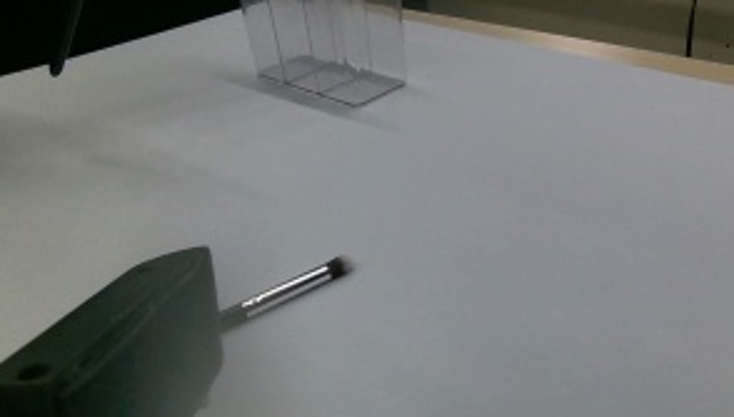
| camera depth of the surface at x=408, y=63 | 472 millimeters |
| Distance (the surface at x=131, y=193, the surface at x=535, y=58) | 328 millimeters |
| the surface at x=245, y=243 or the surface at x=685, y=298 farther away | the surface at x=245, y=243 |
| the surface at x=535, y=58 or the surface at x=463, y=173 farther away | the surface at x=535, y=58 |
